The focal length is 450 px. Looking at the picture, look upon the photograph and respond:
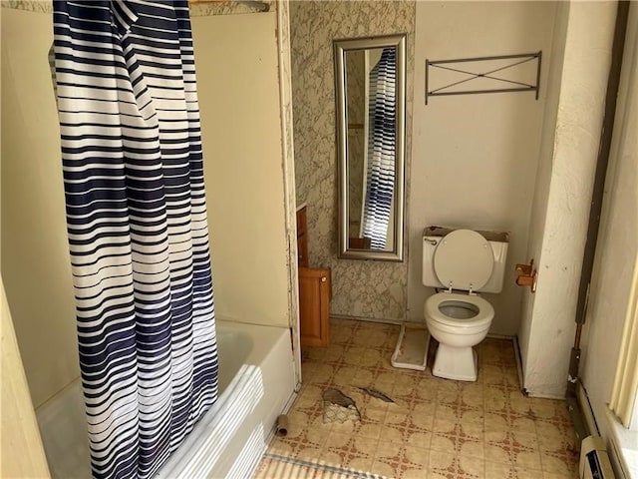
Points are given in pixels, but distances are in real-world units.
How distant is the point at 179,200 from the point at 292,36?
198 centimetres

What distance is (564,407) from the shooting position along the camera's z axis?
2.26 meters

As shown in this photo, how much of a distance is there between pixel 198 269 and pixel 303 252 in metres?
1.56

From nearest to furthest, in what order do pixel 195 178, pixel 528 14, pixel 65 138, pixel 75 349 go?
pixel 65 138, pixel 195 178, pixel 75 349, pixel 528 14

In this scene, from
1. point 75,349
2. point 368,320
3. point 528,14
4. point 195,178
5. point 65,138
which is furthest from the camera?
point 368,320

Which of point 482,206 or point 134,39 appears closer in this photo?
point 134,39

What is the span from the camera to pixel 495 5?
2.46 m

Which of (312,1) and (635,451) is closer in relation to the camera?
(635,451)

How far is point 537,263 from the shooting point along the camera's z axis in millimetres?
2217

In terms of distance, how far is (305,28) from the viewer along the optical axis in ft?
9.13

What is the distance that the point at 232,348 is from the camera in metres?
2.24

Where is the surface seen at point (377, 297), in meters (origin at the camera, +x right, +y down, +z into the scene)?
(0.41, 0.41, 3.15)

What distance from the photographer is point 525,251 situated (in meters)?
2.72

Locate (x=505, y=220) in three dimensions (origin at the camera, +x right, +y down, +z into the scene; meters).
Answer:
(1.13, -0.12, 2.74)

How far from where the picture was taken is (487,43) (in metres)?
2.52

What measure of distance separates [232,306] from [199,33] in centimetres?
132

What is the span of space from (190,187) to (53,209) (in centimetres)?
69

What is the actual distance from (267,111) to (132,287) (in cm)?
119

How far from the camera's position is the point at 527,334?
238cm

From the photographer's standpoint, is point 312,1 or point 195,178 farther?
point 312,1

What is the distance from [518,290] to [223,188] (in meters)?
1.90

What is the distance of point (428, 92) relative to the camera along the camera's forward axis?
105 inches

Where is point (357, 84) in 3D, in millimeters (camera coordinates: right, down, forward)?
(236, -952, 2787)
